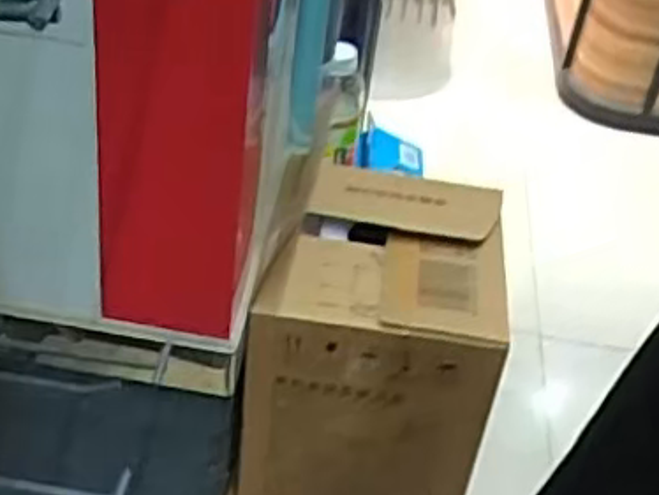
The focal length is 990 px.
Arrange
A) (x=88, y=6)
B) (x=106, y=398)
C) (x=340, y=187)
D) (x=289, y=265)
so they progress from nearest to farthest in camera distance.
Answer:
1. (x=88, y=6)
2. (x=106, y=398)
3. (x=289, y=265)
4. (x=340, y=187)

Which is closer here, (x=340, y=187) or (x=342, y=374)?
(x=342, y=374)

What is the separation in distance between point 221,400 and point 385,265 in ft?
0.698

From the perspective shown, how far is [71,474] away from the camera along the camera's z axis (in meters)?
0.906

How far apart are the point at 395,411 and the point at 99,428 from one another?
0.268 metres

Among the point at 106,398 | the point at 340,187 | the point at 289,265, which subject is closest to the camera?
the point at 106,398

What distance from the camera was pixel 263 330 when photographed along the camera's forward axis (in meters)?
0.877

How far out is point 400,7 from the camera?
6.718 feet

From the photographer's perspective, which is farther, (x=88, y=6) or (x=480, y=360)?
(x=480, y=360)

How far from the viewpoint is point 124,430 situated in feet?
2.882

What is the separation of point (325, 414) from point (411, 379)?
0.093 m

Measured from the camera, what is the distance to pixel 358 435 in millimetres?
950

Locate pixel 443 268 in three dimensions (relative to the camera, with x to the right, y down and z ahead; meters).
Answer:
(0.110, 0.020, 0.963)

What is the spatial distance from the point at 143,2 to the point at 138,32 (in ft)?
0.222

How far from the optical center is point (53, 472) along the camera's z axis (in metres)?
0.894

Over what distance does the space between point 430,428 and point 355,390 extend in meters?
0.084

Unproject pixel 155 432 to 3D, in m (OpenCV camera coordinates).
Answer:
(-0.155, 0.166, 0.891)

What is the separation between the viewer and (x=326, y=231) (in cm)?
100.1

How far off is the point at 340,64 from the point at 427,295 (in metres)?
0.446

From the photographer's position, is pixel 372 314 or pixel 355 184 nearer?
pixel 372 314

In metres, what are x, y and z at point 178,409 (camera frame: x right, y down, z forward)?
(-0.132, 0.141, 0.868)

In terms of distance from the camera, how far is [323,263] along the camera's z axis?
0.941 m

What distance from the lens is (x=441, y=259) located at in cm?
98.0
